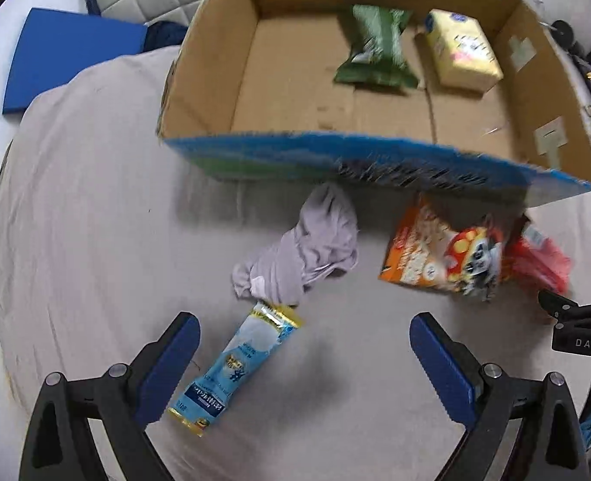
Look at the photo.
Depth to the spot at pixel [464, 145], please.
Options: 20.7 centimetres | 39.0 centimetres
20.7 centimetres

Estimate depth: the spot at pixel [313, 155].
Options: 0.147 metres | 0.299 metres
0.147 metres

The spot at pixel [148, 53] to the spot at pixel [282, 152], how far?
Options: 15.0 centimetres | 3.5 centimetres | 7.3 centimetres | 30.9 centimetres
30.9 centimetres

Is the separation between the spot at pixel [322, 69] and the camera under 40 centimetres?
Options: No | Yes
Yes

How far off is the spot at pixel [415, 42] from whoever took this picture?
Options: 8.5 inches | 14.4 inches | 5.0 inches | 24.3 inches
8.5 inches

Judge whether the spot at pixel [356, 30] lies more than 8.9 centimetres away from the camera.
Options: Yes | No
Yes

